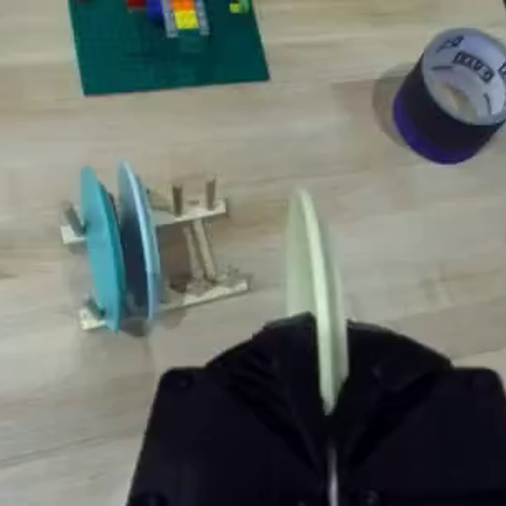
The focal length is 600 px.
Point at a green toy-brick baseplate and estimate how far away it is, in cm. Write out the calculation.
Position in the image: (132, 58)
Endpoints: (76, 48), (258, 33)
Apparent size = sqrt((258 - 76)^2 + (48 - 33)^2) = 183 px
True size ≈ 16.0 cm
Distance = focal length * true size / apparent size = 600 * 16.0 / 183 = 52.5 cm
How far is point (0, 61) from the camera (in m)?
0.499
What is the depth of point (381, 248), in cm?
53.4
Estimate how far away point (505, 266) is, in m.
0.556
